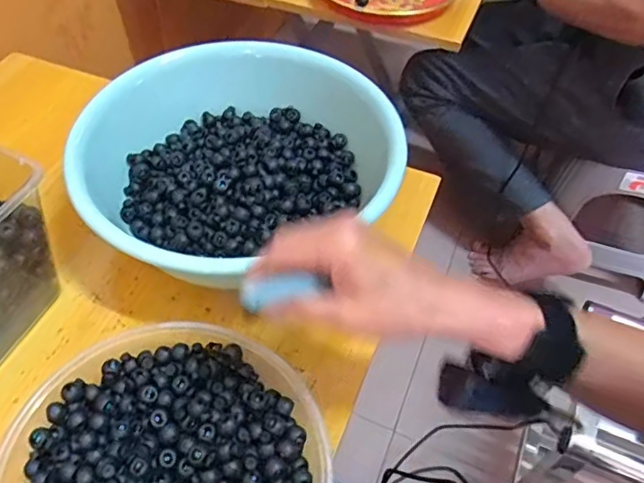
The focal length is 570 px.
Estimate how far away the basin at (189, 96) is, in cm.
55.6
